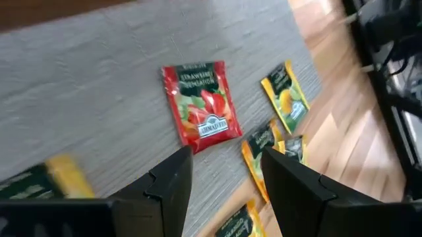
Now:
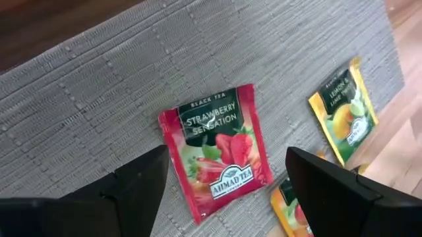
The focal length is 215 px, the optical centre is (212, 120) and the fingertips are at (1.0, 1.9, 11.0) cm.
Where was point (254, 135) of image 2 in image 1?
[226, 97]
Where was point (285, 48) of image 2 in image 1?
[242, 45]
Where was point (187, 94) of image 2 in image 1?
[180, 60]
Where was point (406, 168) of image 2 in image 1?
[336, 150]
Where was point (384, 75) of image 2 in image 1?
[308, 77]
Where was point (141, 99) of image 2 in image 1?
[150, 56]
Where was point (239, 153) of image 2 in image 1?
[217, 107]
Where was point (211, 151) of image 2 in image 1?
[198, 101]
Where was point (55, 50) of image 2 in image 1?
[96, 12]
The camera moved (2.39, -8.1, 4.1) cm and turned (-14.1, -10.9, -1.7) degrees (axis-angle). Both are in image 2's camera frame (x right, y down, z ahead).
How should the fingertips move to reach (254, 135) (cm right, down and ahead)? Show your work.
In image 1: (226, 97)
Lens distortion: small
Without the rotation = (226, 97) rotated by (14.1, 10.9, 1.7) degrees = (272, 40)
Parallax in y = 40 - 135 = -95 px
Pixels from centre = 40 - 120 = -80 px
Depth = (focal length · move down - pixels from centre · move ahead) / parallax = (215 · (-8.1) - (-80) · 4.1) / (-95) = (-1741.5 - (-328)) / (-95) = -1413.5 / (-95) = 14.9 cm
Right of the camera = (x - centre x) · depth / focal length = (254 - 212) · 14.9 / 215 = 2.9 cm
Down from the camera = (y - centre y) · depth / focal length = (135 - 120) · 14.9 / 215 = 1.0 cm
Offset = (right, down, depth) - fingertips = (2.9, 1.0, 14.9) - (1.0, 1.9, 11.0) = (1.9, -0.9, 3.9) cm
Between the fingers? no
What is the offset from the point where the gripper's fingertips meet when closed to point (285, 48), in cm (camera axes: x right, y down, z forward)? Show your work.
In image 1: (242, 45)
Lens distortion: small
Without the rotation = (242, 45) rotated by (14.1, 10.9, 1.7) degrees = (296, -26)
Parallax in y = -26 - 48 = -74 px
Pixels from centre = -26 - 120 = -146 px
Depth = (focal length · move down - pixels from centre · move ahead) / parallax = (215 · (-8.1) - (-146) · 4.1) / (-74) = (-1741.5 - (-598.6)) / (-74) = -1142.9 / (-74) = 15.4 cm
Right of the camera = (x - centre x) · depth / focal length = (285 - 212) · 15.4 / 215 = 5.2 cm
Down from the camera = (y - centre y) · depth / focal length = (48 - 120) · 15.4 / 215 = -5.2 cm
Offset = (right, down, depth) - fingertips = (5.2, -5.2, 15.4) - (1.0, 1.9, 11.0) = (4.2, -7.1, 4.4) cm
Between the fingers? no
